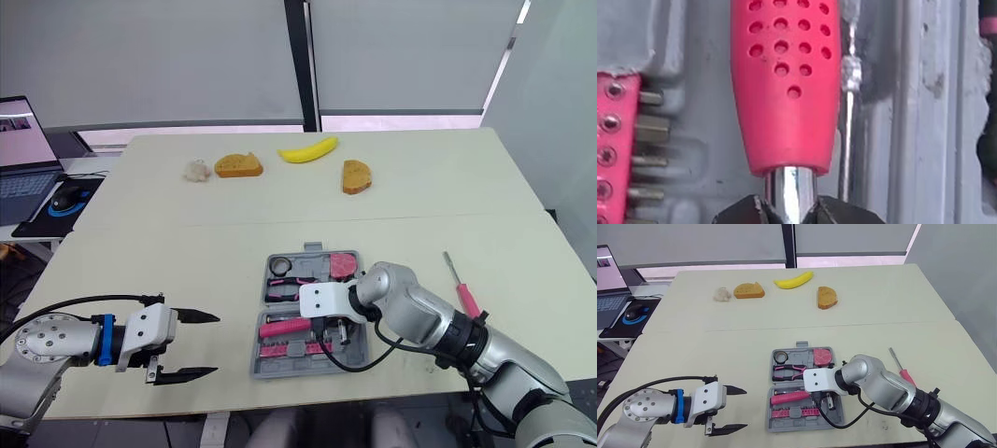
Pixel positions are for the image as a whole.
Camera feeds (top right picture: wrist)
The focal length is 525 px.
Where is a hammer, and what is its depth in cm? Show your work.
Location: (784, 8)
Edge pixels: (744, 140), (833, 140)
Span in pixels = 833 - 744 = 89 px
Actual span: about 1.7 cm
Depth = focal length * actual span / span in pixels = 525 * 1.7 / 89 = 10.0 cm
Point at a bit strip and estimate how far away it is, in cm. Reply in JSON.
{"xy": [610, 154], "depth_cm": 11.7}
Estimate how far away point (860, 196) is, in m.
0.127
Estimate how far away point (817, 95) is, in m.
0.099
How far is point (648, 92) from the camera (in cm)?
12.3
